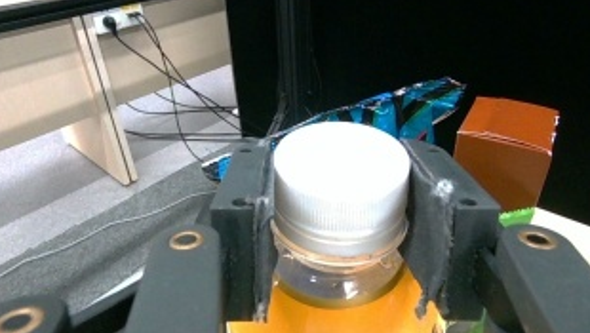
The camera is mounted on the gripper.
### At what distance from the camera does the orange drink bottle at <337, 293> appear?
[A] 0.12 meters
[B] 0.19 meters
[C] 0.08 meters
[C]

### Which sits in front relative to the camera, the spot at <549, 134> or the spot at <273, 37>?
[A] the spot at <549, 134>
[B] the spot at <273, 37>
[A]

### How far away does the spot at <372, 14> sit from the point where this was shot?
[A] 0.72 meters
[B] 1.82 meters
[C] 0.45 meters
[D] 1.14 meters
[D]

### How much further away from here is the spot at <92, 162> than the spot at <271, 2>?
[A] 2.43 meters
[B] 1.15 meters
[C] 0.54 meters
[C]

